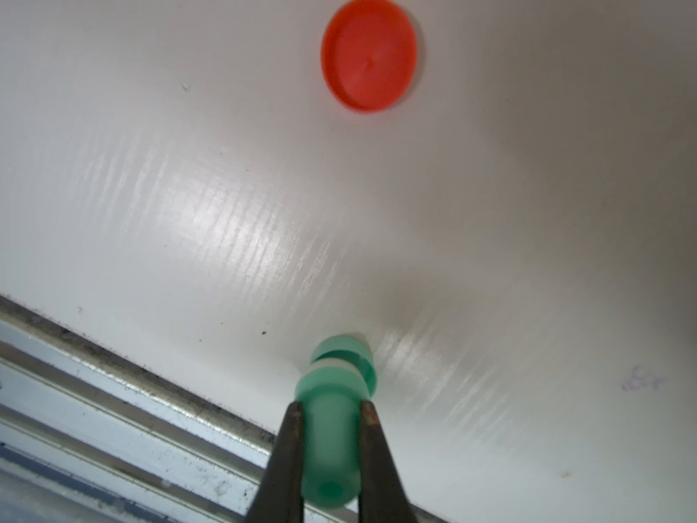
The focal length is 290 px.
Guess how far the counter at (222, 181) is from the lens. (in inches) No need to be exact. 4 inches
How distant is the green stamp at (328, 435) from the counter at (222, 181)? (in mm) 80 millimeters
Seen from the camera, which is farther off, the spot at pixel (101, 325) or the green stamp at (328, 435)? The spot at pixel (101, 325)
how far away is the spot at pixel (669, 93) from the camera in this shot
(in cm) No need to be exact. 10 centimeters
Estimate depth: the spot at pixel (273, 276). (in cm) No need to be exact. 11 centimeters
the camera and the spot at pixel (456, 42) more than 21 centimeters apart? No
